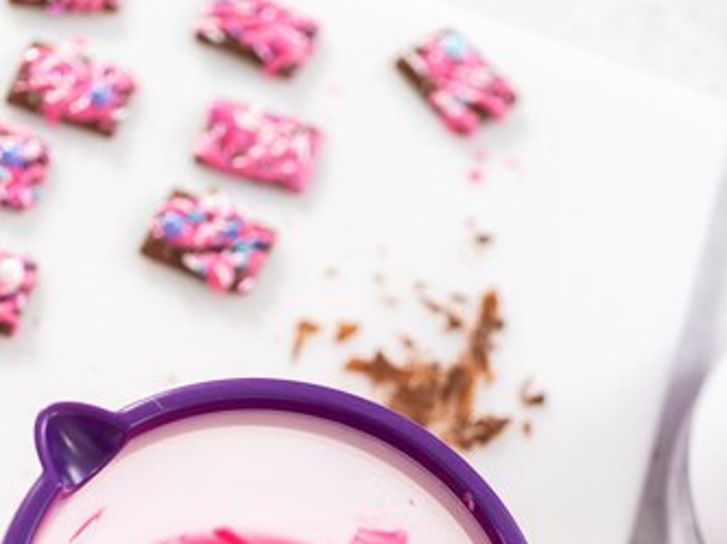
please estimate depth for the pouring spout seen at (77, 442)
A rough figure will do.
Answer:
0.67 m
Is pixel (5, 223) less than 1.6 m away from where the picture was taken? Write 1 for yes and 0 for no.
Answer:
1
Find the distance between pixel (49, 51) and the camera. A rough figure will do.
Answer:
0.83 m
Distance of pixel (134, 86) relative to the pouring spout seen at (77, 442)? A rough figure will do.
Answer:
0.20 m
